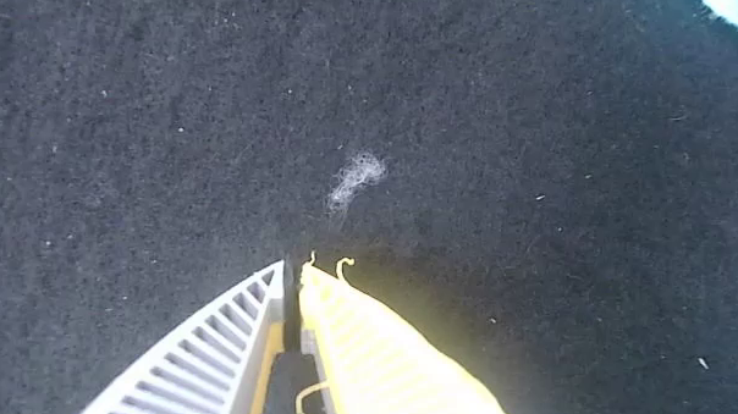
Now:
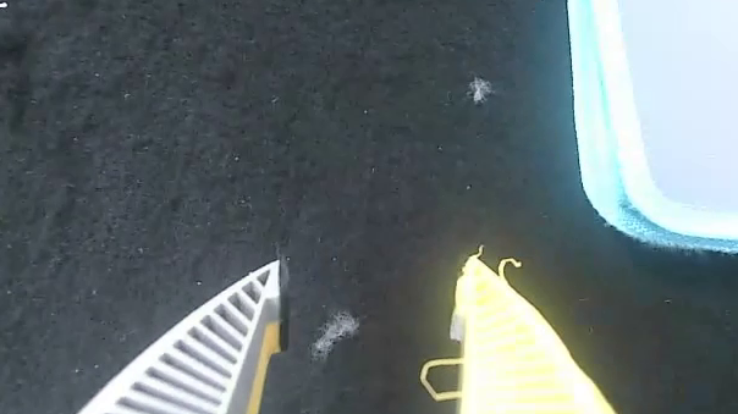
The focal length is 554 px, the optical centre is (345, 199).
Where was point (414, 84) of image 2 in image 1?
out of view
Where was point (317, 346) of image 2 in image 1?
[335, 192]
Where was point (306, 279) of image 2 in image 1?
[314, 112]
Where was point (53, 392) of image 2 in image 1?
[31, 268]
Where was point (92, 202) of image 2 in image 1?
[34, 37]
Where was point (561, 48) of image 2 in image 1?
out of view
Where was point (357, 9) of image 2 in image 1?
out of view
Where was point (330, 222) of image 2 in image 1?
[339, 37]
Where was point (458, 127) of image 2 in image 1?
out of view
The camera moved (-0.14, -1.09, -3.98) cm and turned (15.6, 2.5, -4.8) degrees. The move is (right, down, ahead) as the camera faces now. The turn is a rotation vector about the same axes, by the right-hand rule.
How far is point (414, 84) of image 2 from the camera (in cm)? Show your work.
Match in image 1: out of view, so can't triangulate
Depth by eye: about 23.1 cm
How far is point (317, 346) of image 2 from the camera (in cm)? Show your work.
Match in image 1: (335, 192)
Lens distortion: small
Without the rotation = (335, 192) rotated by (-15.6, -2.5, 4.8) degrees = (304, 344)
Shift in x = 304 - 317 = -13 px
Pixels from centre = 304 - 345 = -41 px
Depth = (focal length * move right - pixels from centre * move ahead) / shift = (554 * (-0.14) - (-41) * (-3.98)) / (-13) = (-77.56 - 163.18) / (-13) = -240.74 / (-13) = 18.5 cm
